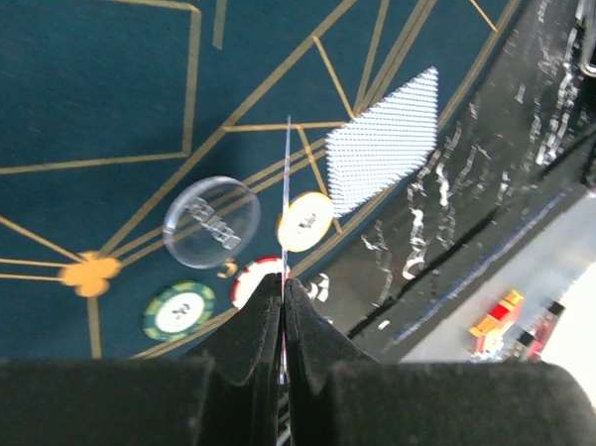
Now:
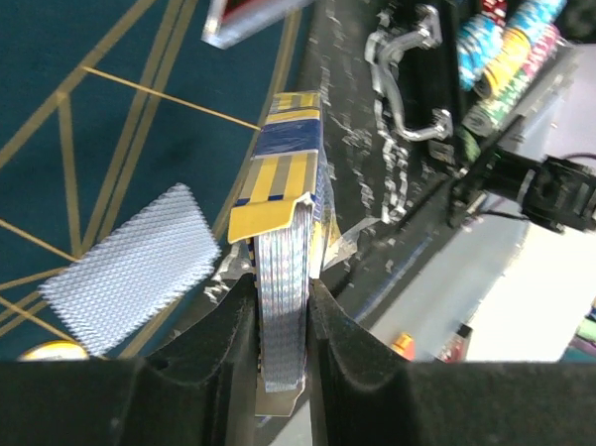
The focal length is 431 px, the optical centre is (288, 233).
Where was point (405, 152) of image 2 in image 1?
[575, 91]
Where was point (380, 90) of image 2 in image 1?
[580, 18]
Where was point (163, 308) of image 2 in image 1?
[384, 189]
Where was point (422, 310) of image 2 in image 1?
[532, 273]
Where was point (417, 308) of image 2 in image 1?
[529, 269]
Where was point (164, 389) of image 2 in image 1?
on the gripper
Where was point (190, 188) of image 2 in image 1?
[438, 74]
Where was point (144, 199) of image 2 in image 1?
[409, 74]
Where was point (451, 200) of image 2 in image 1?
[591, 158]
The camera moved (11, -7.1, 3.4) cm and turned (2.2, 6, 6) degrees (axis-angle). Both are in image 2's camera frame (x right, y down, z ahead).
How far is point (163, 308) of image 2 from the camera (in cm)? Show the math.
Same point in image 1: (384, 189)
Lens distortion: small
Without the rotation = (384, 189) rotated by (-2.2, -6, -6) degrees = (333, 199)
Shift in x = 333 - 163 = 170 px
Pixels from centre = 333 - 288 = 45 px
Depth = (focal length × move right - pixels from centre × move ahead) / shift = (431 × 11 - 45 × 3.4) / 170 = (4741 - 153) / 170 = 4588 / 170 = 27.0 cm
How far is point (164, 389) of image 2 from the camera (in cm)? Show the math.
Same point in image 1: it moves with the camera, so can't triangulate
Estimated depth ≈ 4.0 cm
